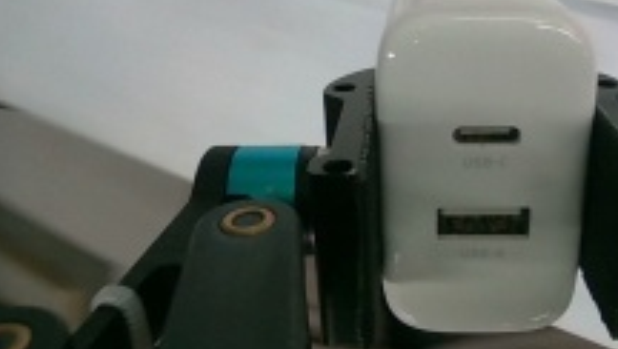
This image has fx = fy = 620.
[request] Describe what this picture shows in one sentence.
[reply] A black gripper with a teal band on one part holds a white charger with a USB-C port above a USB-A port, against a blurry pale background.
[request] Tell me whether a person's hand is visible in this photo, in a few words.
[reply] No, none is visible.
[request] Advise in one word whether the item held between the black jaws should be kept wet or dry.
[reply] Dry
[request] Compute the depth of the surface at (230, 141) in camera coordinates.
[reply] 313 mm.
[request] Does the surface at (585, 38) fall at a range of less than 200 mm from the camera?
[reply] Yes.
